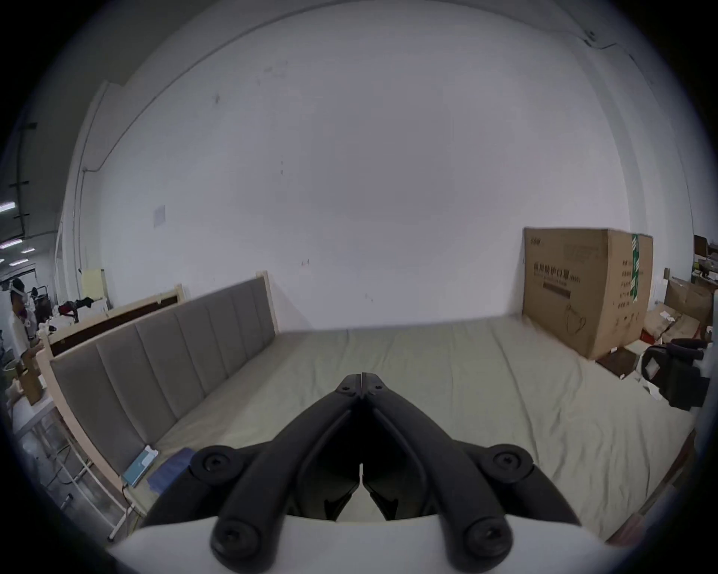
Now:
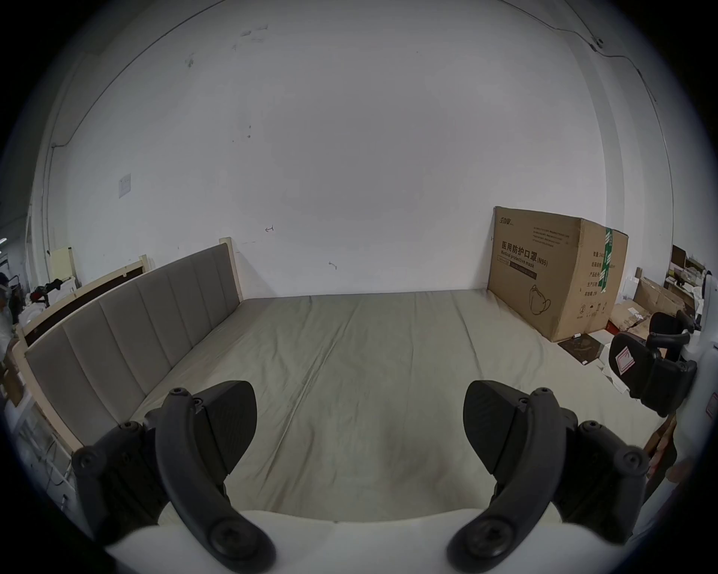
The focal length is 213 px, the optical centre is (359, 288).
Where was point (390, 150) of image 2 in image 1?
[418, 181]
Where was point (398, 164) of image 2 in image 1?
[427, 195]
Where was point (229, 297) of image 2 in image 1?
[266, 329]
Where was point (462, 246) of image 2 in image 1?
[495, 272]
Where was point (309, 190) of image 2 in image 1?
[342, 224]
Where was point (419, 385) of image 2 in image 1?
[461, 414]
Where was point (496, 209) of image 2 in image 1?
[525, 230]
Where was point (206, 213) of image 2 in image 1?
[242, 247]
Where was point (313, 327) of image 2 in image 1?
[351, 359]
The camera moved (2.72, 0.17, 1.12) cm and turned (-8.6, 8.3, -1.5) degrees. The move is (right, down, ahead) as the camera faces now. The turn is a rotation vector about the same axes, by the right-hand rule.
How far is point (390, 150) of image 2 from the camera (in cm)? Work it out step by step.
Match in image 1: (418, 181)
Lens distortion: too large to triangulate
Depth ≈ 90.7 cm
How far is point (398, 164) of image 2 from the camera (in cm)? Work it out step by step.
Match in image 1: (427, 195)
Lens distortion: too large to triangulate
Depth ≈ 93.5 cm
